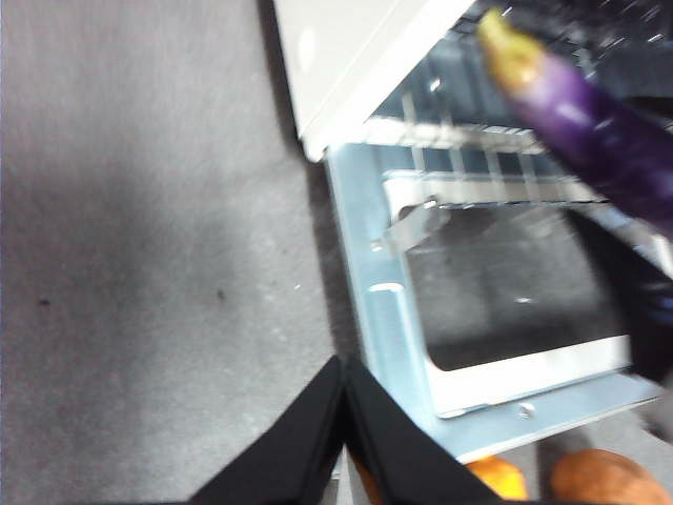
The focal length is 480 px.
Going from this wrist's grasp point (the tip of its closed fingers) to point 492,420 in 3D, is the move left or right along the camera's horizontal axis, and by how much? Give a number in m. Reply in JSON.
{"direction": "right", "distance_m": 0.071}

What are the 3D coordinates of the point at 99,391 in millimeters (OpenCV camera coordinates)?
(-105, 59, 205)

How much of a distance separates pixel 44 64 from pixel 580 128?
255mm

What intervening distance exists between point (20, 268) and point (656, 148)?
271 mm

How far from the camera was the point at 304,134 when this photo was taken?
25.0cm

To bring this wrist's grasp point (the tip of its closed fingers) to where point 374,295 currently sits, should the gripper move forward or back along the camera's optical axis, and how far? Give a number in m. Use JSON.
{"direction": "forward", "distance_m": 0.105}

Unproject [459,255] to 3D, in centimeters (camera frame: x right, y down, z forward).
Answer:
(7.6, 0.1, 31.7)

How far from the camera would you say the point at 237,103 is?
278 millimetres

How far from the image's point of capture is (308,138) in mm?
248

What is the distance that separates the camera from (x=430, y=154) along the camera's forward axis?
27.9 centimetres

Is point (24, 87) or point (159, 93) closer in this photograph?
point (24, 87)

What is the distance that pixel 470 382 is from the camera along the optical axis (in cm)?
23.7

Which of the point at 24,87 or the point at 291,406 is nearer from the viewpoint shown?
the point at 291,406

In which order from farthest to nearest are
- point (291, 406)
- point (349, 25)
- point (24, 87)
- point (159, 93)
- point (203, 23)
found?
point (203, 23)
point (159, 93)
point (24, 87)
point (349, 25)
point (291, 406)

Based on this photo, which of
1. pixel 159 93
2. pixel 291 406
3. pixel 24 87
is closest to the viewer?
pixel 291 406

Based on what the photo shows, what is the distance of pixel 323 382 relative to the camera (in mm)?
105

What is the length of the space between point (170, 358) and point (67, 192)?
91 millimetres

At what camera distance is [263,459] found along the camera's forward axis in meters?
0.077

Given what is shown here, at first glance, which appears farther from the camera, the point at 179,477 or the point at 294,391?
the point at 294,391

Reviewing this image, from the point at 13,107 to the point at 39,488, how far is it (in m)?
0.169

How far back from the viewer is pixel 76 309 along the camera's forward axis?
0.692 ft

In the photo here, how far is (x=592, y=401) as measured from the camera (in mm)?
267

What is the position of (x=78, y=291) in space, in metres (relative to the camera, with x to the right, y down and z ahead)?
(-0.118, 0.017, 0.213)

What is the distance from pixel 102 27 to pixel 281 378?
209mm

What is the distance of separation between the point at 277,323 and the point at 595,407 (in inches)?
7.15

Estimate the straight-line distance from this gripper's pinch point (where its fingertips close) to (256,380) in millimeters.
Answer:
125

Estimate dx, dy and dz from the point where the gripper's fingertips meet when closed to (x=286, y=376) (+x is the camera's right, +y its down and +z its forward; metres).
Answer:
(-0.030, 0.033, 0.119)
